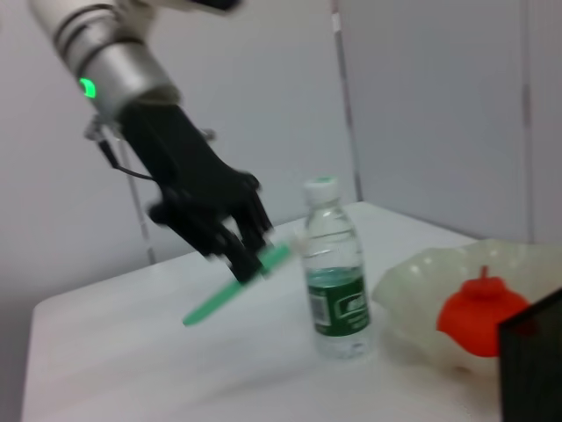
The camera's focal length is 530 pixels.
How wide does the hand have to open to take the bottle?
Close to 2.2 inches.
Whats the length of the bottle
Maybe 7.1 inches.
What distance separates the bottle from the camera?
The bottle sits about 19.8 inches away.
